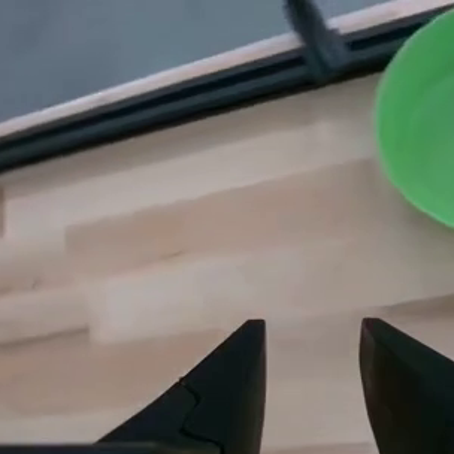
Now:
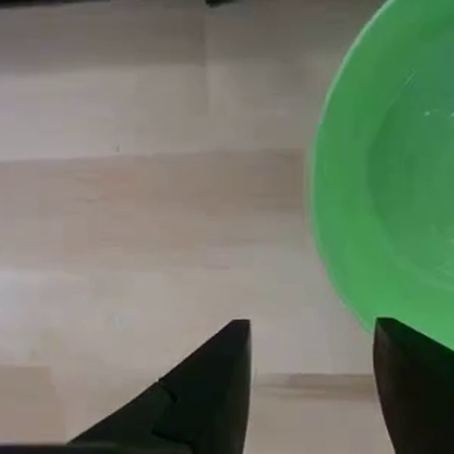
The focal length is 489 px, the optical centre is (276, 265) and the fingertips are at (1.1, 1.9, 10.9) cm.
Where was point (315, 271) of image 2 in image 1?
[396, 228]
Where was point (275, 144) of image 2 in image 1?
[358, 156]
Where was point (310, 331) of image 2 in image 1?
[400, 271]
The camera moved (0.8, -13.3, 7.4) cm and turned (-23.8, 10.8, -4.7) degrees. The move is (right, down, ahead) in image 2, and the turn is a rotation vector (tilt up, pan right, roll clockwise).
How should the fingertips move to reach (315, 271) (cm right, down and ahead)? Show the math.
Match in image 1: (396, 228)
Lens distortion: small
Corrected for the turn = (396, 228) rotated by (23.8, -10.8, 4.7) degrees = (321, 16)
Parallax in y = 16 - 271 = -255 px
Pixels from centre = 16 - 265 = -249 px
Depth = (focal length × move down - pixels from centre × move ahead) / parallax = (489 × (-13.3) - (-249) × 7.4) / (-255) = (-6503.7 - (-1842.6)) / (-255) = -4661.1 / (-255) = 18.3 cm
Right of the camera = (x - centre x) × depth / focal length = (315 - 276) × 18.3 / 489 = 1.5 cm
Down from the camera = (y - centre y) × depth / focal length = (271 - 265) × 18.3 / 489 = 0.2 cm
From the fingertips = (right, down, depth) - fingertips = (1.5, 0.2, 18.3) - (1.1, 1.9, 10.9) = (0.4, -1.7, 7.4) cm
Between the fingers? no
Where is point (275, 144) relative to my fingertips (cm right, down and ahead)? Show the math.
Match in image 1: (358, 156)
Lens distortion: small
Corrected for the turn = (358, 156) rotated by (23.8, -10.8, 4.7) degrees = (291, -86)
Parallax in y = -86 - 144 = -230 px
Pixels from centre = -86 - 265 = -351 px
Depth = (focal length × move down - pixels from centre × move ahead) / parallax = (489 × (-13.3) - (-351) × 7.4) / (-230) = (-6503.7 - (-2597.4)) / (-230) = -3906.3 / (-230) = 17.0 cm
Right of the camera = (x - centre x) × depth / focal length = (275 - 276) × 17.0 / 489 = 0.0 cm
Down from the camera = (y - centre y) × depth / focal length = (144 - 265) × 17.0 / 489 = -4.2 cm
From the fingertips = (right, down, depth) - fingertips = (0.0, -4.2, 17.0) - (1.1, 1.9, 10.9) = (-1.1, -6.1, 6.1) cm
Between the fingers? no
